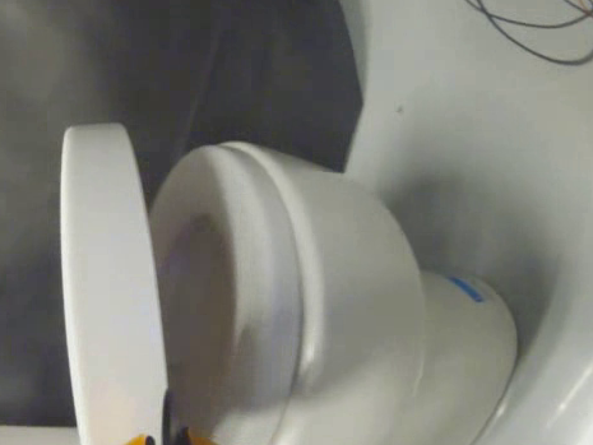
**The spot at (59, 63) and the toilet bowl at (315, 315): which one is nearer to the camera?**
the toilet bowl at (315, 315)

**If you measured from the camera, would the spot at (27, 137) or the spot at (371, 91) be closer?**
the spot at (27, 137)

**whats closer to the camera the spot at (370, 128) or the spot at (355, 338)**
the spot at (355, 338)

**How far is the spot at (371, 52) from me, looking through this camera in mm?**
822 mm

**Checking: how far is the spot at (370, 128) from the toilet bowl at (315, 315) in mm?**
688 mm

